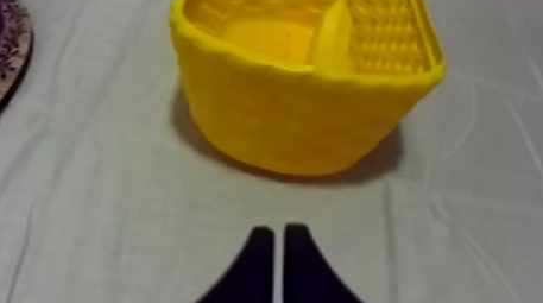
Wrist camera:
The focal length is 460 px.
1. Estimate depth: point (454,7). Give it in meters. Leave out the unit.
0.577
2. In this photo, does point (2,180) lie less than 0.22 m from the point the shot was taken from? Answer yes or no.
No
